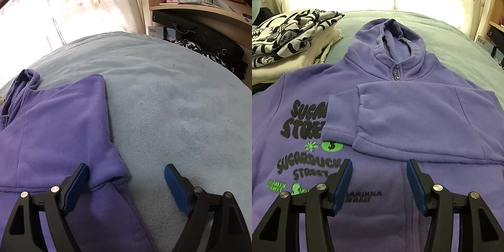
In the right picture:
Compared with the purple hoodie at x=421, y=121, is the spot at x=396, y=40 closer to the camera? True or false?
=> false
Compared with the spot at x=307, y=30, is the spot at x=337, y=144 closer to the camera? True or false?
=> true
Compared with the spot at x=362, y=145, is the spot at x=450, y=115 closer to the camera? True or false?
=> false
Compared with the spot at x=425, y=135, is the spot at x=408, y=64 closer to the camera? True or false?
=> false
How far does the spot at x=396, y=40 sit from the purple hoodie at x=421, y=121? No need to be exact.
=> 0.31 m
